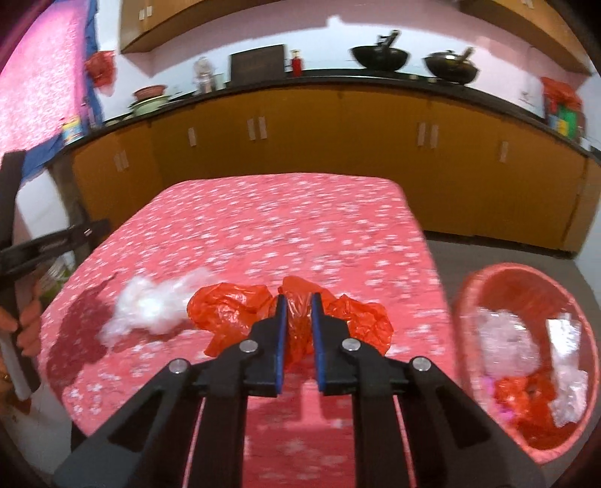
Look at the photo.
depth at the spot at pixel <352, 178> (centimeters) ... 46
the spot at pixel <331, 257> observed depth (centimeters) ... 27
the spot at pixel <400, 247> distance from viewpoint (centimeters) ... 27
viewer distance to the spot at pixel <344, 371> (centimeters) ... 7
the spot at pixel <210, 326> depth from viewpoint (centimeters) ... 13
